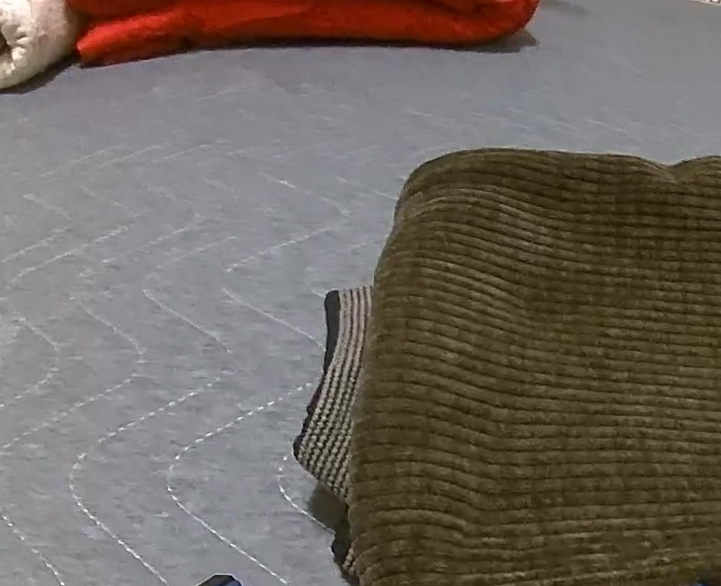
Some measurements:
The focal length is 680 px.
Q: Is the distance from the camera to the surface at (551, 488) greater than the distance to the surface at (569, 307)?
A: No.
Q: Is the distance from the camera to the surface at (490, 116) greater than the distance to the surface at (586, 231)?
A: Yes.
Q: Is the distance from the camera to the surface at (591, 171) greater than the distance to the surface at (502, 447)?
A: Yes.
